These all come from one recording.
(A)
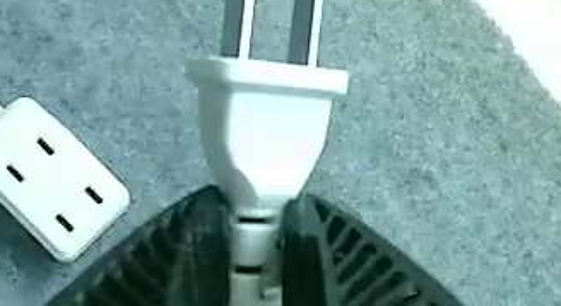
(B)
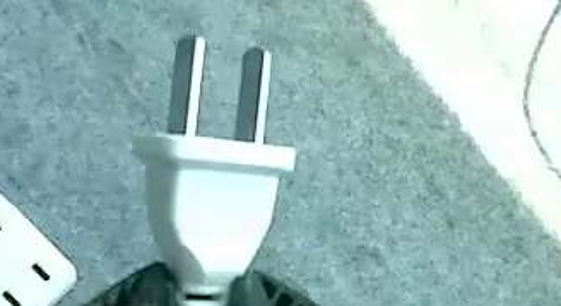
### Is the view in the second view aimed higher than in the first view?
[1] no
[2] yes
2

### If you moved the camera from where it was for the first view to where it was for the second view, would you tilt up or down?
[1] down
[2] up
2

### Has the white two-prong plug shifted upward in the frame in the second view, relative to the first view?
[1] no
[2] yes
1

